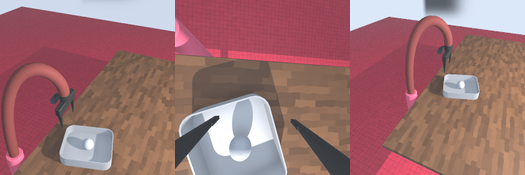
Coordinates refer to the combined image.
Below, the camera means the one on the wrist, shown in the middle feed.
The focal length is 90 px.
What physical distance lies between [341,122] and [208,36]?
1.409m

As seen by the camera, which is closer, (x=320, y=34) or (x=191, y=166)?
(x=191, y=166)

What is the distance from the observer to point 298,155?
13.22 inches

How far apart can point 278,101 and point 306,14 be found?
1.610 metres

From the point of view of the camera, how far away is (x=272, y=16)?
121.8 cm

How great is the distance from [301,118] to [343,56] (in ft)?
5.664

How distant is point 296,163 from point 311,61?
4.540 ft

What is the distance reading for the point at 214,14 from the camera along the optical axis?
102.6 centimetres

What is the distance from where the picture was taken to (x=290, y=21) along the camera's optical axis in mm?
1285

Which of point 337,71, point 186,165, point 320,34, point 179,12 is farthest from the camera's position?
point 320,34

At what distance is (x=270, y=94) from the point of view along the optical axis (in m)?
0.301

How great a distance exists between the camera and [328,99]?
1.179 feet

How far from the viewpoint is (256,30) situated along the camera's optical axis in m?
1.168

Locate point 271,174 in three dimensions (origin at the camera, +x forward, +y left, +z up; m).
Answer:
(0.286, -0.026, -0.281)

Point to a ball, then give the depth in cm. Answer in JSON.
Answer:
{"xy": [240, 147], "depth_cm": 21.9}

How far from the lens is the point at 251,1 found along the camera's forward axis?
113.9 centimetres

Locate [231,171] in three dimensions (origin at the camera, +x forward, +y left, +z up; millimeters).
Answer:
(273, 104, -274)

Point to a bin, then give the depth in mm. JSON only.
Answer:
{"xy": [230, 126], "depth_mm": 267}

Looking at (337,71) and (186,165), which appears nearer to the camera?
(186,165)
